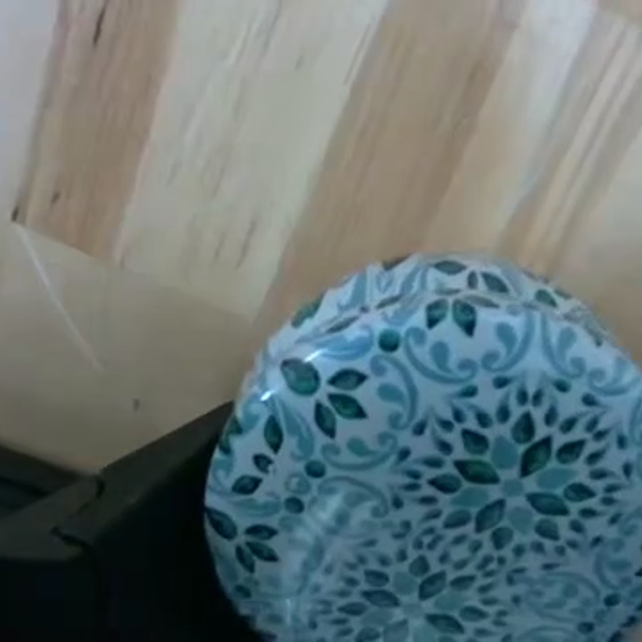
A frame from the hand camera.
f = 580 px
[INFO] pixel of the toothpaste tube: Toothpaste tube not found
